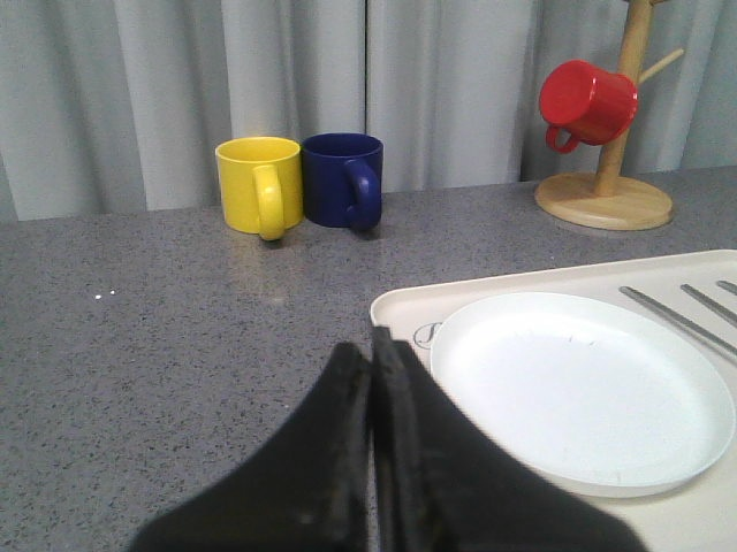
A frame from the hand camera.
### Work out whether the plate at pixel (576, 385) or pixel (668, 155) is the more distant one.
pixel (668, 155)

